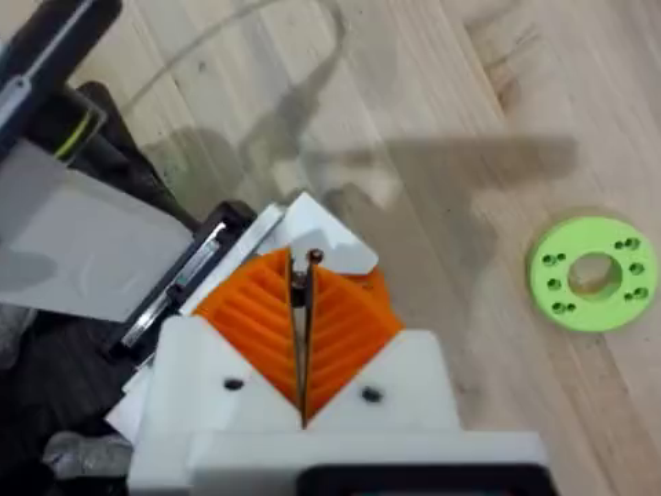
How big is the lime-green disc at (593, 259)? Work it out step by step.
Actual size ≈ 8.7 cm
Endpoints: (593, 217), (593, 331)
Apparent size = 331 - 217 = 114 px
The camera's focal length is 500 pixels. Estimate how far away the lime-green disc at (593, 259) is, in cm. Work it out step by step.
Distance = focal length * actual size / apparent size = 500 * 8.7 / 114 = 38.2 cm
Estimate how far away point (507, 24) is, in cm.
37.7
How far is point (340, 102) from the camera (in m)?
0.408
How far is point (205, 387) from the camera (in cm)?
12.9
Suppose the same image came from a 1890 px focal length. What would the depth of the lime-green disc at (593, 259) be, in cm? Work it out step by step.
Distance = focal length * actual size / apparent size = 1890 * 8.7 / 114 = 144.2 cm
